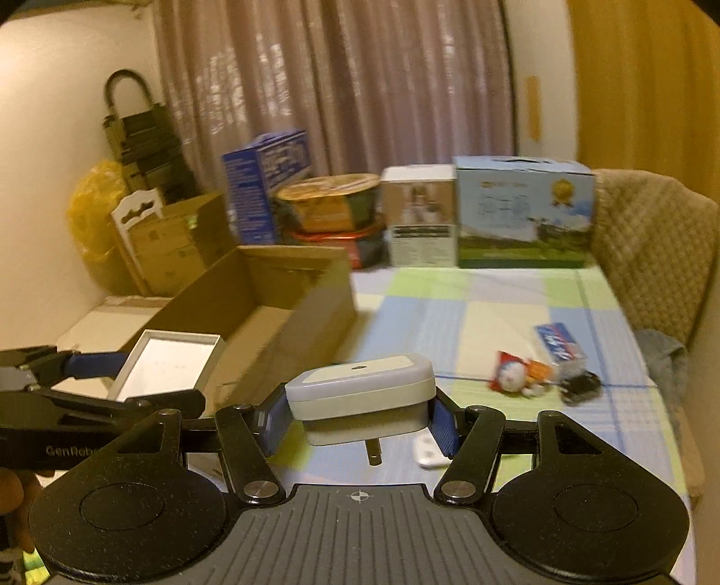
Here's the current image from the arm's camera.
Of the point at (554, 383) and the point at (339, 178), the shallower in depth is the point at (554, 383).
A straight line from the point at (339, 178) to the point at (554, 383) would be 21 in long.
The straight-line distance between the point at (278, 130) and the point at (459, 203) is 52 in.
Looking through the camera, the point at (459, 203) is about 22 in away.
